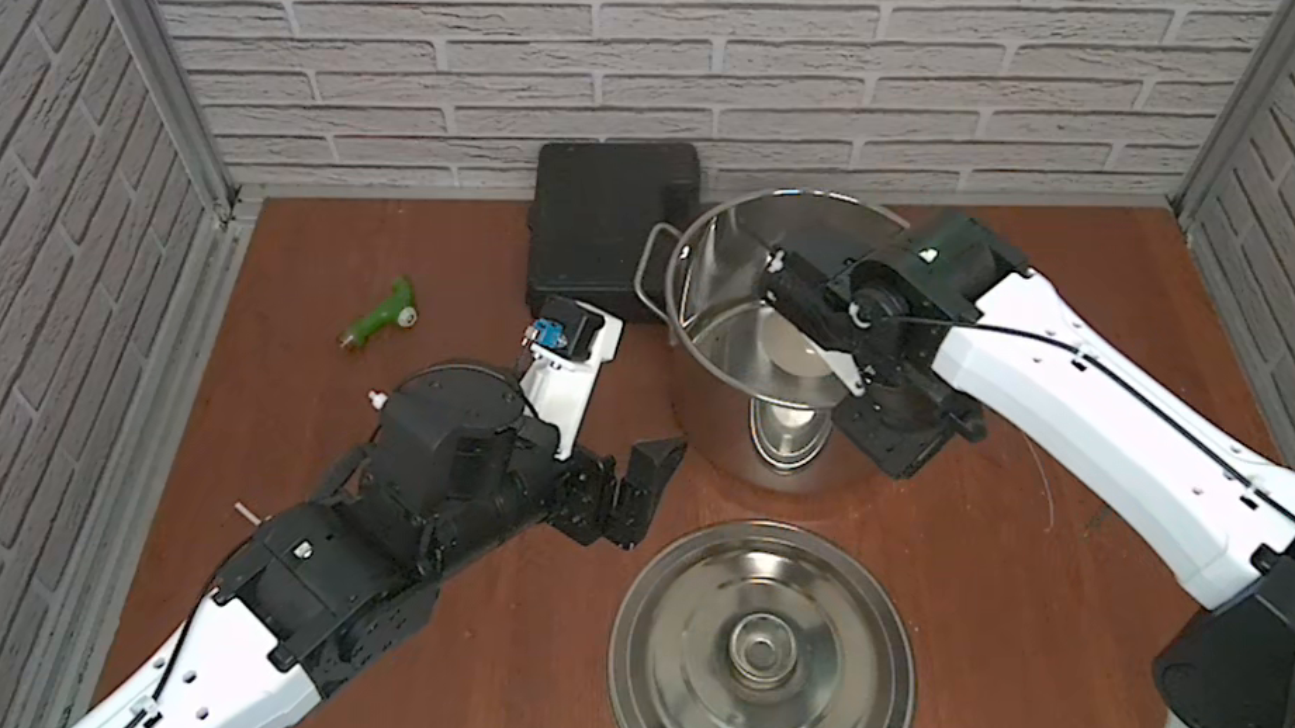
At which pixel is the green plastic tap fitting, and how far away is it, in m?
(397, 307), 1.097 m
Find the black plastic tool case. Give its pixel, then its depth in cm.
(595, 204), 116.0 cm
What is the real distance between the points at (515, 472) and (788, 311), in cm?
20.0
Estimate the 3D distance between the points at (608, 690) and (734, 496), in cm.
21.9
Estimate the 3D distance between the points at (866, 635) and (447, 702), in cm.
36.6
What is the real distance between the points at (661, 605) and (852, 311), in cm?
44.8
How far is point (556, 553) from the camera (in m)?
0.945
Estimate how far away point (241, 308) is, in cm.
113.2
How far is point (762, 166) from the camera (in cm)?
124.1
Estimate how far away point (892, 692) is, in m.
0.863
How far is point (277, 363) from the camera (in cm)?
109.3
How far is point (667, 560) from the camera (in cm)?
93.8
